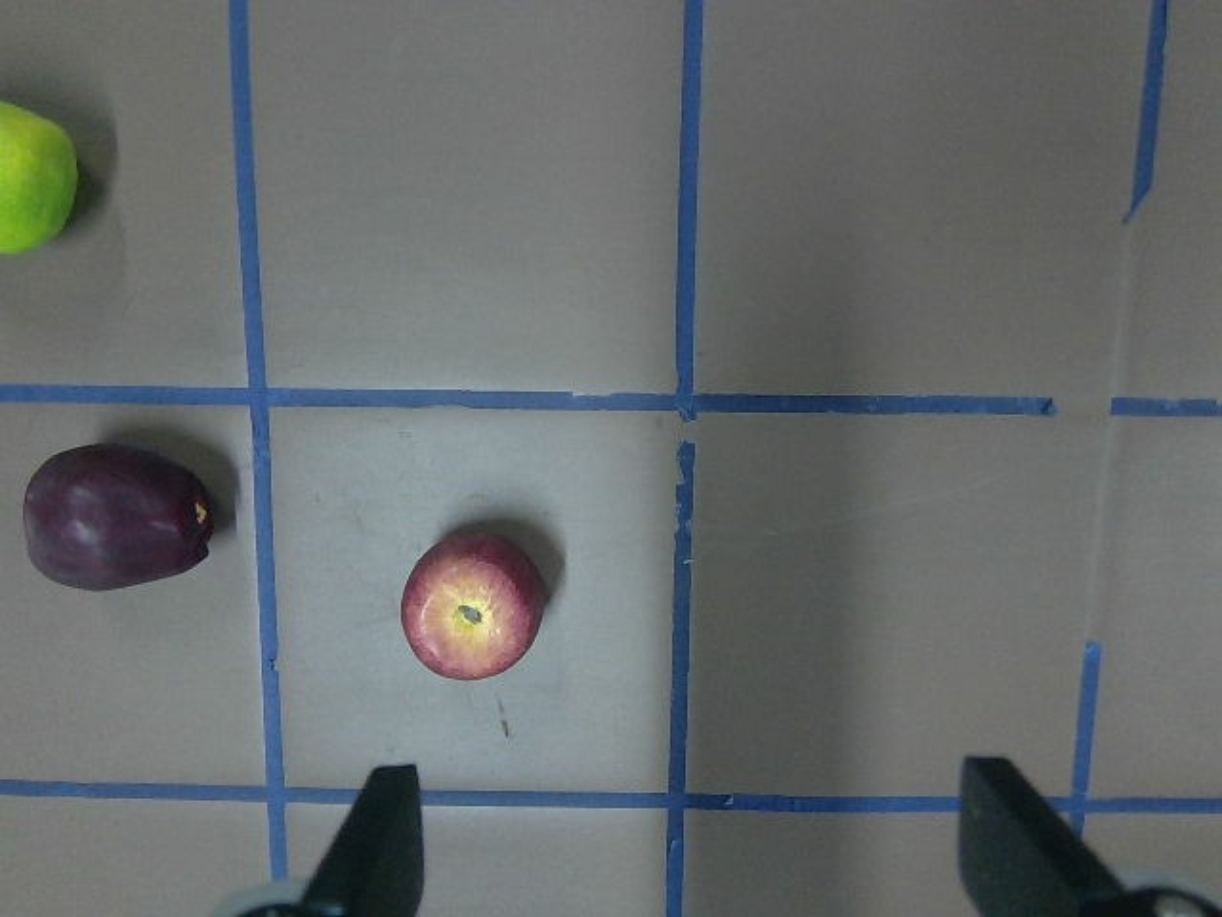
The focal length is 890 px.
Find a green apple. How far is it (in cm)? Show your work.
Pixel: (29, 176)
Opposite edges: (41, 115), (41, 247)
Size in the image = 247 - 115 = 132 px
Physical size ~ 6.4 cm
Distance = focal length * physical size / size in the image = 890 * 6.4 / 132 = 43.2 cm
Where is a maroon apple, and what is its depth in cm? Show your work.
Pixel: (472, 606)
Opposite edges: (473, 533), (473, 679)
Size in the image = 679 - 533 = 146 px
Physical size ~ 7.5 cm
Distance = focal length * physical size / size in the image = 890 * 7.5 / 146 = 45.7 cm
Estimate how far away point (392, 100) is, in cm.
47.1
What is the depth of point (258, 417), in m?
0.499
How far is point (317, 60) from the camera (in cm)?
46.8
